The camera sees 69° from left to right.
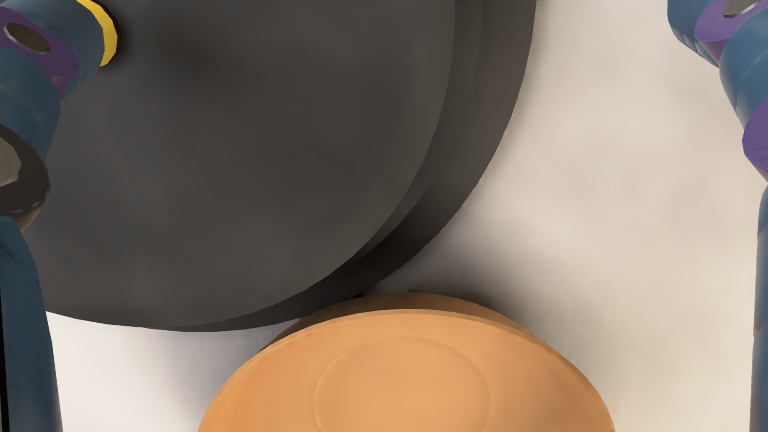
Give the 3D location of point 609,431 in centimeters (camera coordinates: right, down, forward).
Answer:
(9.3, 8.9, 23.1)

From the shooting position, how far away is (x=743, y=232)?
0.250 meters

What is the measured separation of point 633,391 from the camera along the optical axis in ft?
0.950

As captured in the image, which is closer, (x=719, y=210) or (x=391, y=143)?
(x=391, y=143)

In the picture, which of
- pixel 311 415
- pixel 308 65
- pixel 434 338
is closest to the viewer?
pixel 308 65

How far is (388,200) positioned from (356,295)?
9.1 centimetres

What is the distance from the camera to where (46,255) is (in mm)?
191

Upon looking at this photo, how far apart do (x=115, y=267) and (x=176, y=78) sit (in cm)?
7.2

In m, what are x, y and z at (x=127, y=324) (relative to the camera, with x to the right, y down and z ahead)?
(-0.095, 0.040, 0.207)

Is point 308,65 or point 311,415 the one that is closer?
point 308,65

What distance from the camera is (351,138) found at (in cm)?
17.4

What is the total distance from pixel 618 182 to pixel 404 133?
116 millimetres

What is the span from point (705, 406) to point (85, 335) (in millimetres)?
320

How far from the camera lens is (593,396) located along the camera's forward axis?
0.222 metres

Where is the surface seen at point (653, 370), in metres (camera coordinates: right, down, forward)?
(0.137, 0.079, 0.284)

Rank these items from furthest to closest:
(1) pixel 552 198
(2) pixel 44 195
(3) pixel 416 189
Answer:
(1) pixel 552 198
(3) pixel 416 189
(2) pixel 44 195

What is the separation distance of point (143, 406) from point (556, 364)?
0.693ft

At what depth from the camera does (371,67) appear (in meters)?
0.164

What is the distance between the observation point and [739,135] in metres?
0.231

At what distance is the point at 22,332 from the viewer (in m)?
0.064

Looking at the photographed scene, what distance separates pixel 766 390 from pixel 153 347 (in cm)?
27.2

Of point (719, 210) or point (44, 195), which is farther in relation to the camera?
point (719, 210)

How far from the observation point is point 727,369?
283mm
